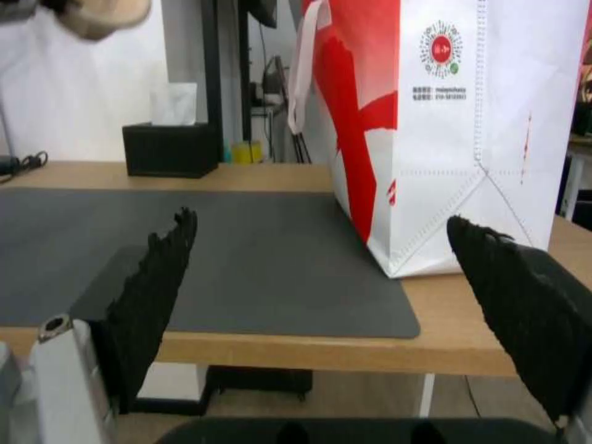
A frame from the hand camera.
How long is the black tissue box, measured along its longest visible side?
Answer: 23.7 cm
